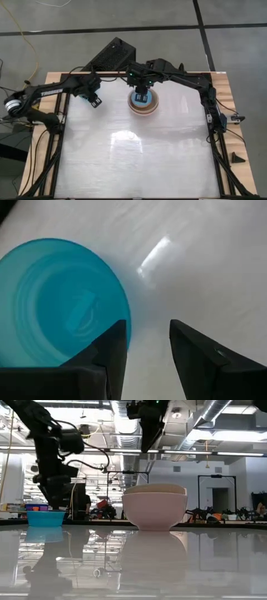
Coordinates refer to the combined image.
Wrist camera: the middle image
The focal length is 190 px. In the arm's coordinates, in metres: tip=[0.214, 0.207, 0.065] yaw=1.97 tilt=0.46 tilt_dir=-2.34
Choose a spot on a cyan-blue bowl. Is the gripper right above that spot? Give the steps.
Cyan-blue bowl: at (52, 303)
Where the gripper would land: (154, 322)
Gap right in the image: about -0.094 m
Gap up in the image: about 0.017 m
Image right, in the arm's axes = (cos(yaw), sin(yaw)) = (cos(1.97), sin(1.97)) = (-0.389, 0.921)
Image up, in the arm's axes = (-sin(yaw), cos(yaw)) = (-0.921, -0.389)
Move = gap right * image right + gap up * image up = -0.094 * (-0.389, 0.921) + 0.017 * (-0.921, -0.389) = (0.021, -0.093) m
Target = tip + move = (0.214, 0.207) + (0.021, -0.093) = (0.235, 0.114) m
Length of the move = sqrt(0.021^2 + (-0.093)^2) = 0.095 m
Lined up (within 0.02 m)? 0.095 >= 0.02, so no
